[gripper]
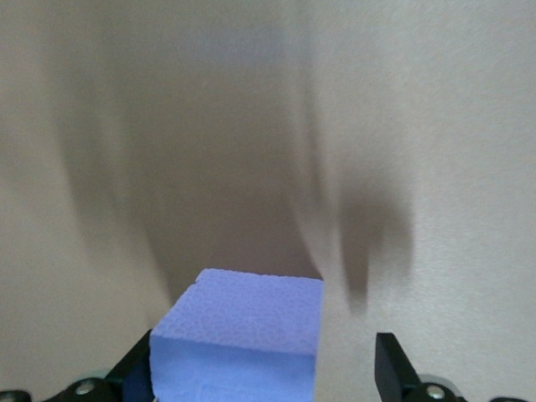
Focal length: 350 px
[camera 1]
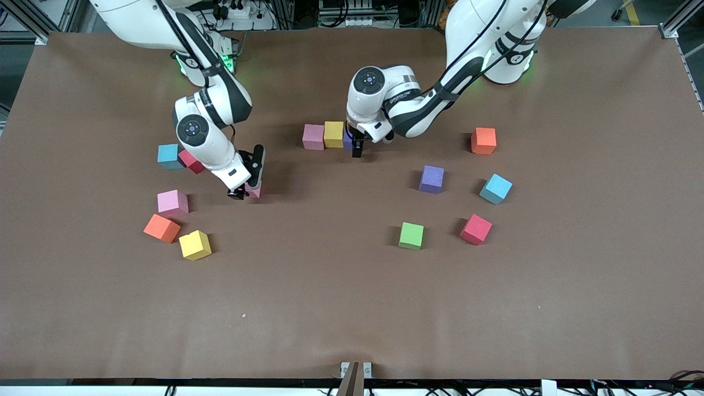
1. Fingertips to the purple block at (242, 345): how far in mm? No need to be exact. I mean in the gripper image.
roughly 50mm
